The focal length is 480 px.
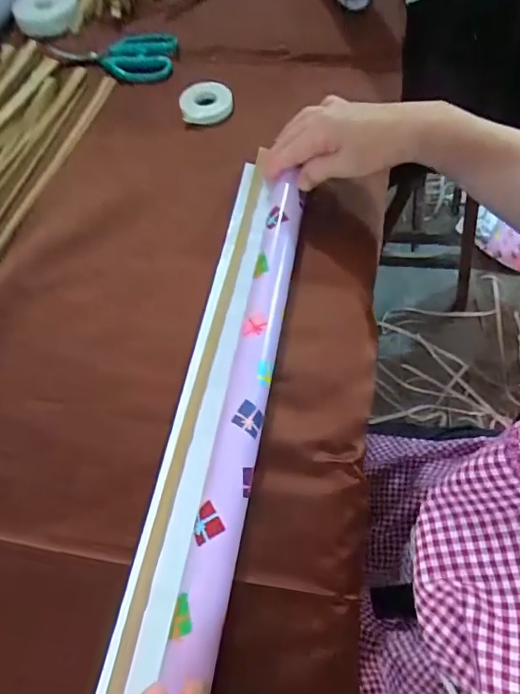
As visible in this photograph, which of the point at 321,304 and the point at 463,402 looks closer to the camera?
the point at 321,304

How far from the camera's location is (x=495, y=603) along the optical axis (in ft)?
0.778

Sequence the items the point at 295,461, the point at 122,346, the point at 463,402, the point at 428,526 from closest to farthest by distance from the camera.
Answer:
1. the point at 428,526
2. the point at 295,461
3. the point at 122,346
4. the point at 463,402

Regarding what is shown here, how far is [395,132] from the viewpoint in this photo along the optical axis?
38.0 cm

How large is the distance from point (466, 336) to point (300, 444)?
104.8 centimetres

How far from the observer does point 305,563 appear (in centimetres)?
31.6

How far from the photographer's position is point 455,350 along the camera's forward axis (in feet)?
4.090

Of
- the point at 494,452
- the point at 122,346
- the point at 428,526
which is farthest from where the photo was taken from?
the point at 122,346

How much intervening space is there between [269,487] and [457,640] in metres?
0.139

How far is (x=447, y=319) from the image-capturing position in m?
1.292

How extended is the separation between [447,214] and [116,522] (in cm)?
132.6

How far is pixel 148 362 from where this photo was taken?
410 millimetres

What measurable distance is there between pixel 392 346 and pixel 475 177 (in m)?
0.887

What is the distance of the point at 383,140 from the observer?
0.384 m

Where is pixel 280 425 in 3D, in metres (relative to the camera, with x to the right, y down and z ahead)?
(0.015, 0.058, 0.358)

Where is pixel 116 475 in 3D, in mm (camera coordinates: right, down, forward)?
(-106, 95, 357)

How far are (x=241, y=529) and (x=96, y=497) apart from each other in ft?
0.372

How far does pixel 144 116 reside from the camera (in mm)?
533

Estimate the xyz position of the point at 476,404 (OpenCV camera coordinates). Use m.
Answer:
(0.521, 0.139, 1.165)

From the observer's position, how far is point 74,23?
25.69 inches

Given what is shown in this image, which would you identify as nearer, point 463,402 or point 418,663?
point 418,663

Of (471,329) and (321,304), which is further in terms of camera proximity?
(471,329)

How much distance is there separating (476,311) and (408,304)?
0.178 metres
